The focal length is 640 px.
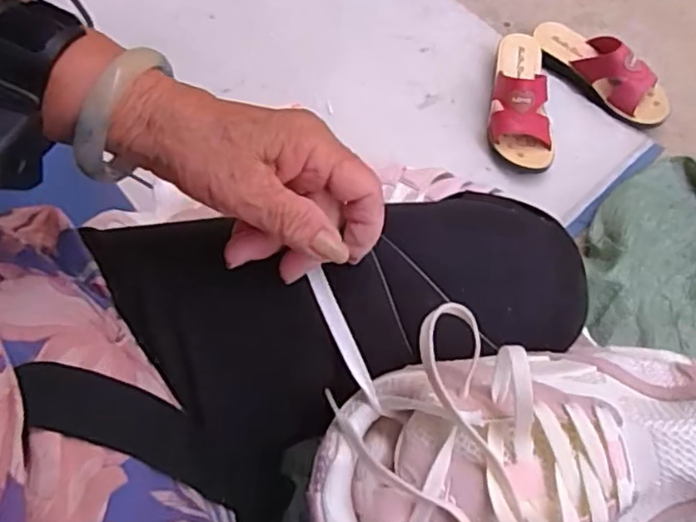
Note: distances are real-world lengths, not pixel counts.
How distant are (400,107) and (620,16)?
40.0 cm

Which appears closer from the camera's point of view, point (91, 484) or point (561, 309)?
point (91, 484)

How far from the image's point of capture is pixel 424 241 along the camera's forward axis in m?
0.364

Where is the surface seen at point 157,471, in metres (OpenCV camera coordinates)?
(-0.086, 0.095, 0.308)

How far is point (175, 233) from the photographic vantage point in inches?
15.44

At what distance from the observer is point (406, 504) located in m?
0.307

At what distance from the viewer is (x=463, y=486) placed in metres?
0.302

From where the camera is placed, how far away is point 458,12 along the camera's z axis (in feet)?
3.189

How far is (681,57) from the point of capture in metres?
0.931

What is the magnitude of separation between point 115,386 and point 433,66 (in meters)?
0.770

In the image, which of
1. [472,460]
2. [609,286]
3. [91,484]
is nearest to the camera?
[91,484]

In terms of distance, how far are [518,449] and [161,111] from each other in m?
0.222

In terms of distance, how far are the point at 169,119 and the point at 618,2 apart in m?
0.949

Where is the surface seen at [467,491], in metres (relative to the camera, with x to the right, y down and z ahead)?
(0.056, 0.105, 0.301)

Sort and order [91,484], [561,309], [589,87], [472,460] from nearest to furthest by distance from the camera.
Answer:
[91,484] → [472,460] → [561,309] → [589,87]

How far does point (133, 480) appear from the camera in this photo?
0.292m

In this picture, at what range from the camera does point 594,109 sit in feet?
2.960

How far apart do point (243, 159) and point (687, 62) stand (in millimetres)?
904

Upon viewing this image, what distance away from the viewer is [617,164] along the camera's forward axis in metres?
0.864

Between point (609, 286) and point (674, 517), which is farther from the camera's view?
point (609, 286)

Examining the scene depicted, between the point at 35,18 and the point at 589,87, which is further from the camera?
the point at 589,87

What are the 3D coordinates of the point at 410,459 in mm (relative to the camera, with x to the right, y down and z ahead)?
(31, 93, 309)

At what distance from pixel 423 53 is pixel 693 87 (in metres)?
0.412
